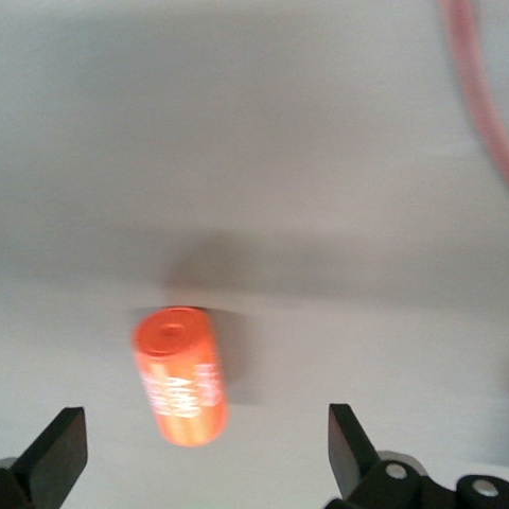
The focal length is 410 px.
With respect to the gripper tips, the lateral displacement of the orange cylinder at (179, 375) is 22 millimetres left.
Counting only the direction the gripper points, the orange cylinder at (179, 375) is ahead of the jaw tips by 73 millimetres.
